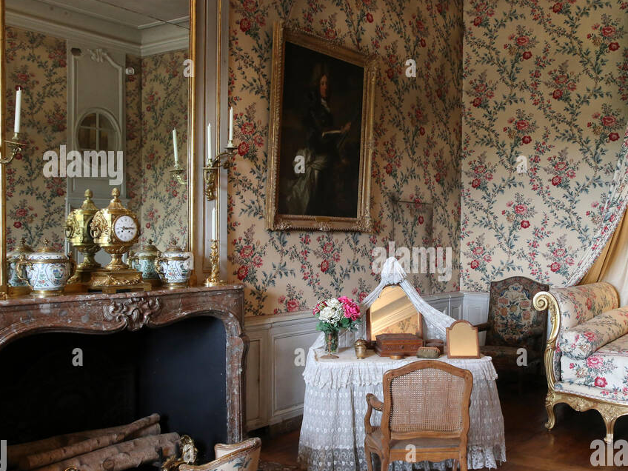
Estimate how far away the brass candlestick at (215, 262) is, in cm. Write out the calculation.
Endpoints: (210, 239), (219, 286)
Actual size: about 29.7 cm
Apparent size = sqrt((219 - 210)^2 + (286 - 239)^2) = 48 px
Focal length: about 700 px
Distance from the camera = focal length * actual size / apparent size = 700 * 29.7 / 48 = 433.1 cm
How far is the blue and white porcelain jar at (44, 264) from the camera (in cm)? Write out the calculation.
Endpoints: (29, 253), (60, 295)
Actual size: about 25.2 cm
Apparent size = sqrt((60 - 29)^2 + (295 - 253)^2) = 52 px
Distance from the camera = focal length * actual size / apparent size = 700 * 25.2 / 52 = 339.2 cm
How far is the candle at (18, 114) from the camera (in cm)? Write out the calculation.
Endpoints: (19, 87), (16, 135)
Actual size: about 23.4 cm
Apparent size = sqrt((19 - 16)^2 + (135 - 87)^2) = 48 px
Distance from the camera = focal length * actual size / apparent size = 700 * 23.4 / 48 = 341.2 cm
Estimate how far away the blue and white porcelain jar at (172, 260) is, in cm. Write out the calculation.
Endpoints: (172, 239), (172, 287)
Actual size: about 28.3 cm
Apparent size = 287 - 239 = 48 px
Distance from the camera = focal length * actual size / apparent size = 700 * 28.3 / 48 = 412.7 cm
